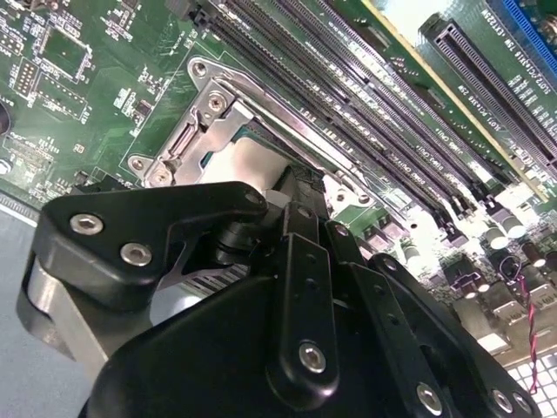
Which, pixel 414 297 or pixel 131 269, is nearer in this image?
pixel 131 269

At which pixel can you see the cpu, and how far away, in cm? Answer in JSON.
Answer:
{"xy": [251, 161], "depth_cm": 15.2}

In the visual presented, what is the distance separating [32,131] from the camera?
6.20 inches

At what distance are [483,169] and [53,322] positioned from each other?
166 millimetres

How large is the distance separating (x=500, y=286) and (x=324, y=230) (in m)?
0.135

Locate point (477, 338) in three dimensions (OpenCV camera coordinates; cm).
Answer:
(10.9, 7.1, 18.6)

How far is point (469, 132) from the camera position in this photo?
0.407 feet

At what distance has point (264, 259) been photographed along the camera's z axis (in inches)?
4.00

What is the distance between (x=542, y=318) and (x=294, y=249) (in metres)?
0.171

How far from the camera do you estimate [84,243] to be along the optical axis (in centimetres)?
6.7

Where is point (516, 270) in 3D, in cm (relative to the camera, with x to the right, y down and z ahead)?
(11.9, 3.1, 17.0)

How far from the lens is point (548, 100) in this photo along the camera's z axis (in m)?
0.137

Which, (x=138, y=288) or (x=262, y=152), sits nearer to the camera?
(x=138, y=288)

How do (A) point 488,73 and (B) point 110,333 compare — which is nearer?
(B) point 110,333

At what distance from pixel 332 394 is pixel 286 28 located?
11.7cm

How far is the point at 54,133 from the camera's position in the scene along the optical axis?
15.7 cm

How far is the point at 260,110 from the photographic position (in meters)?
0.143

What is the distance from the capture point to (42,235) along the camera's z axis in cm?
6.7
